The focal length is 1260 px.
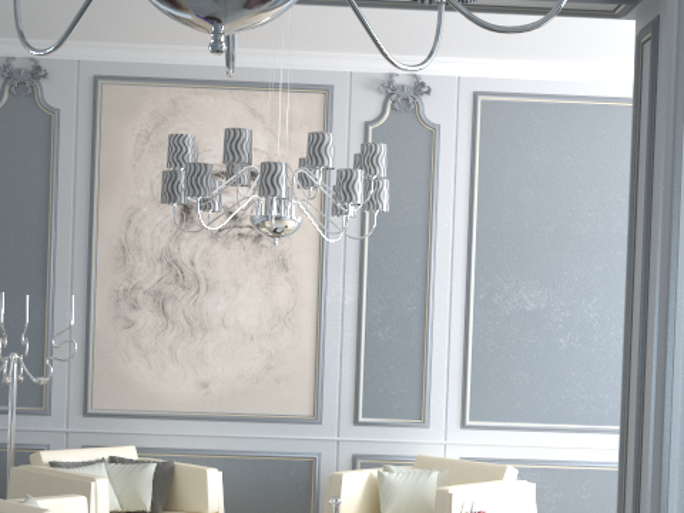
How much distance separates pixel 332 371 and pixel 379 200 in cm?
164

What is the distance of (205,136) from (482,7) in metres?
3.55

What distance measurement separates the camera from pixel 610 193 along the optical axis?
22.9 ft

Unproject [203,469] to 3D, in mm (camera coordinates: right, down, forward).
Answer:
(-685, 1049, 6167)

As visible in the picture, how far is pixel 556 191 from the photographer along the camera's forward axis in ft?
22.8

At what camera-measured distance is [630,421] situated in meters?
3.46

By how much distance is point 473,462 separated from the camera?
633 centimetres

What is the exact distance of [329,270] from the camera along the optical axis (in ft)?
22.6

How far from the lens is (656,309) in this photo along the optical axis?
329 centimetres

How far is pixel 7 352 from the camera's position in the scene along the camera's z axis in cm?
681

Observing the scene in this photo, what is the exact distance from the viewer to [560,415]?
6.90 meters

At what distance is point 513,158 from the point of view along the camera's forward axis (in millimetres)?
6956

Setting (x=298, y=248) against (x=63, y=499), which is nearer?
(x=63, y=499)

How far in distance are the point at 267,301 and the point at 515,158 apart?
1562 millimetres

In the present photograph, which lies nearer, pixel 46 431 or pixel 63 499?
pixel 63 499

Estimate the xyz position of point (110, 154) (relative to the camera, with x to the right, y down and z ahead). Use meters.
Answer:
(-1.25, -0.55, 6.88)

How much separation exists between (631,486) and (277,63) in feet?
13.3

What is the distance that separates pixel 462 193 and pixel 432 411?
1202mm

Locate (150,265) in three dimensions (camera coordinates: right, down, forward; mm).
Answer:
(-1038, 52, 6860)

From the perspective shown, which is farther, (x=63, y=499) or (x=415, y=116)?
(x=415, y=116)

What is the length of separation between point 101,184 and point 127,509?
1.80m
